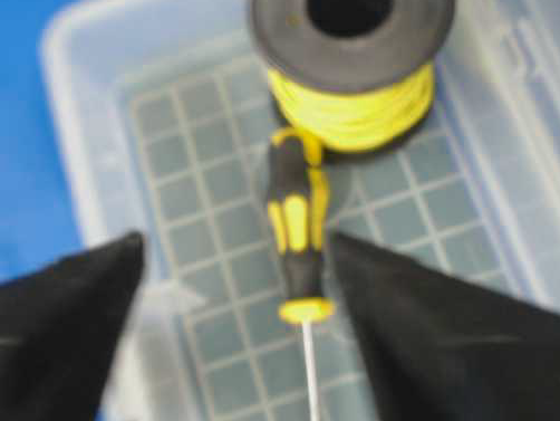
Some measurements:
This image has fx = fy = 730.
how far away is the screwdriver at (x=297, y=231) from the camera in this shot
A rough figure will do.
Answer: The screwdriver at (x=297, y=231) sits about 31 centimeters away.
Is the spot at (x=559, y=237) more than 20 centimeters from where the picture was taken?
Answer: yes
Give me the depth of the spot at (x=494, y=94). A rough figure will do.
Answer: 34 centimeters, roughly.
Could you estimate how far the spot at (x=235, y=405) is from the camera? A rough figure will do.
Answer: The depth is 32 centimeters.
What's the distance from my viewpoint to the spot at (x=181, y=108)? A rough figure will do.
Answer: It's about 36 centimeters away.
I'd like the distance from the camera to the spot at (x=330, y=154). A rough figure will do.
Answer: That's 33 centimeters.
